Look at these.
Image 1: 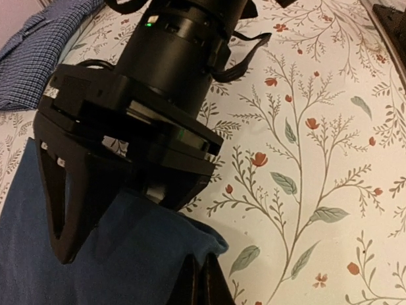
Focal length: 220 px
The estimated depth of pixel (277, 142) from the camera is 170 mm.
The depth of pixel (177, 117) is 96 mm.
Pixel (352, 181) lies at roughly 143 mm from the camera.
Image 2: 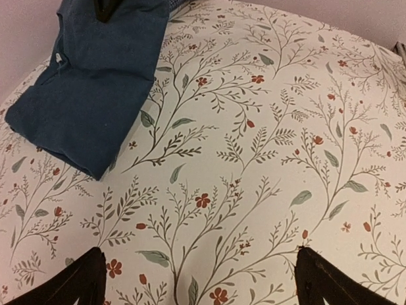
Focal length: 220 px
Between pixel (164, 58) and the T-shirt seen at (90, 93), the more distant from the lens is pixel (164, 58).
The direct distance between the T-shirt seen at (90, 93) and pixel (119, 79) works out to 44 mm.
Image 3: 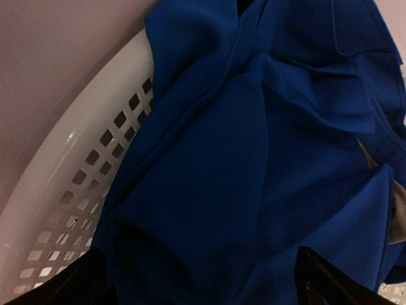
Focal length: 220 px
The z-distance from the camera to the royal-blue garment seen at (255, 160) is 112 mm.
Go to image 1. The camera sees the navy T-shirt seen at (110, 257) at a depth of 142 mm.
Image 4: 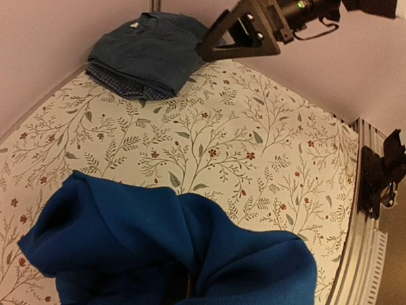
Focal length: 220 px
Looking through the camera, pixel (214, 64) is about 559 mm away.
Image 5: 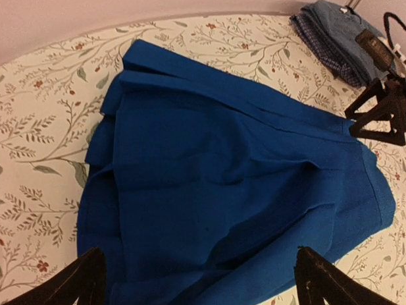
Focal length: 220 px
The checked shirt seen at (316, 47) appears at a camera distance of 402 mm.
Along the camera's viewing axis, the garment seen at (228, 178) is 222 mm out.
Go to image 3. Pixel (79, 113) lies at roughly 76 mm from the camera.
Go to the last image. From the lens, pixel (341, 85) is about 388 mm away.
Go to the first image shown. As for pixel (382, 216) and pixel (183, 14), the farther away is pixel (382, 216).
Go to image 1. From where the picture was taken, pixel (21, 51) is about 273 mm away.
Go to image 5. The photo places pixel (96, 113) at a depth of 261 mm.
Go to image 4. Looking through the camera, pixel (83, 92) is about 445 mm away.
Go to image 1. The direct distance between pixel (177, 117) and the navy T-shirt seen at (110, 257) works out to 117 mm.
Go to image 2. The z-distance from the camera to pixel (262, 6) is 416 mm.
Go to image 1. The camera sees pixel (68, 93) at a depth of 82 mm.
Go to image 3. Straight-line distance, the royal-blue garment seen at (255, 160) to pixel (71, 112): 87 mm.
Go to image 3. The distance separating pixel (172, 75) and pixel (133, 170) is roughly 53 mm.
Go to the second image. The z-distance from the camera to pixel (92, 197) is 213 mm.
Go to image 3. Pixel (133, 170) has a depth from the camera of 112 mm.
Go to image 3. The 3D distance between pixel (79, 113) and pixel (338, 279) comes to 115 mm.
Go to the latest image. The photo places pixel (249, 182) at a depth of 232 mm.
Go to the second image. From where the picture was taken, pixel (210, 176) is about 217 mm away.
